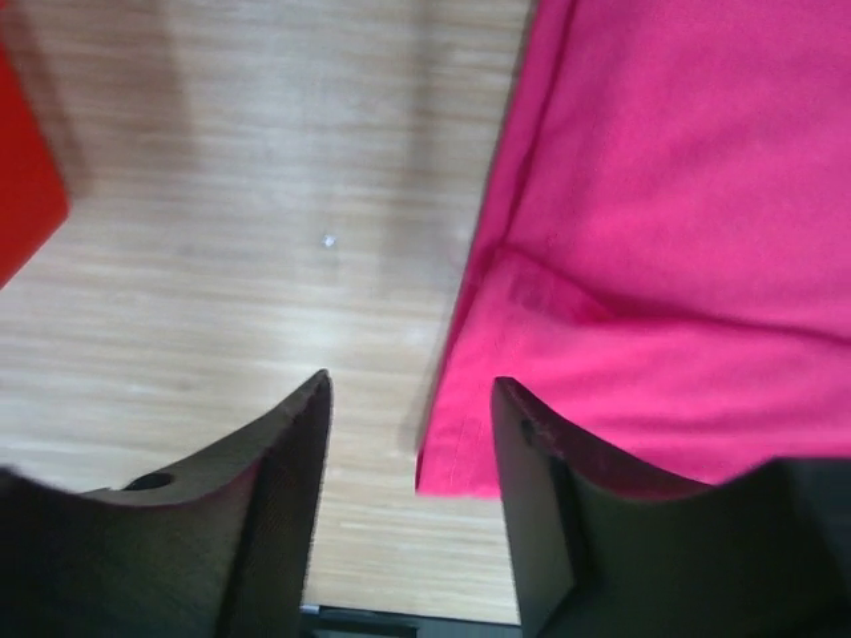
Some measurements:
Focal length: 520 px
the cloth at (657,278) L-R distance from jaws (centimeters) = right 7.4
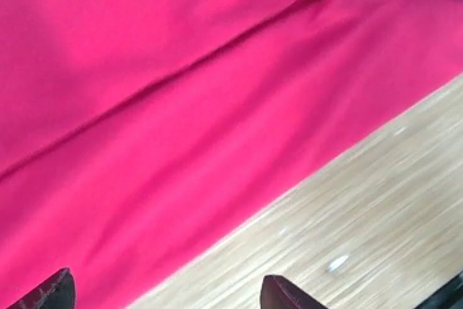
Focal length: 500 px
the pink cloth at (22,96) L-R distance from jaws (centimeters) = left 7.2
